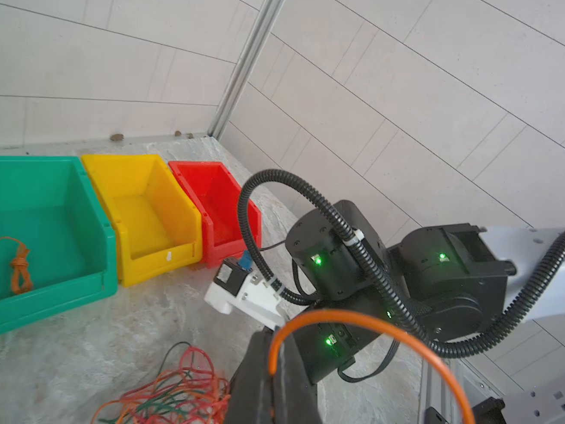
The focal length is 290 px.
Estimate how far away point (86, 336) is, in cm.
31.2
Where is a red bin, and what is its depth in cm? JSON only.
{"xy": [208, 182], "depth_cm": 56.2}
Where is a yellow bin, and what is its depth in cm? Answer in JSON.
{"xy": [153, 215], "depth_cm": 48.5}
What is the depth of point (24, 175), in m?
0.349
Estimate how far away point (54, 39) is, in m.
0.420
